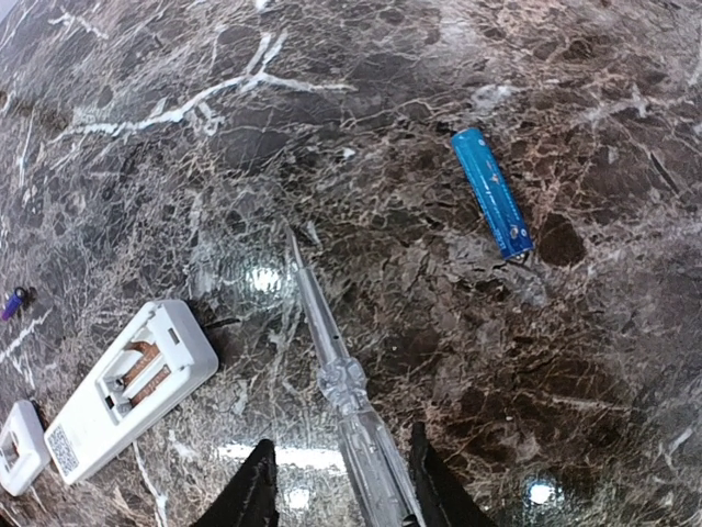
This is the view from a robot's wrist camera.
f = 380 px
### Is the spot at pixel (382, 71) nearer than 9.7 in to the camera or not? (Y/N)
Y

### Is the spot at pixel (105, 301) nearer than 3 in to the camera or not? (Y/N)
N

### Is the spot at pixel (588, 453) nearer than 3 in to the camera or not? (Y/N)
N

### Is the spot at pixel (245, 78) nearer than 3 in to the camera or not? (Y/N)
N

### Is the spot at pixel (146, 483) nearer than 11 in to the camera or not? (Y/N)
Y

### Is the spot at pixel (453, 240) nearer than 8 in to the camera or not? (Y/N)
Y

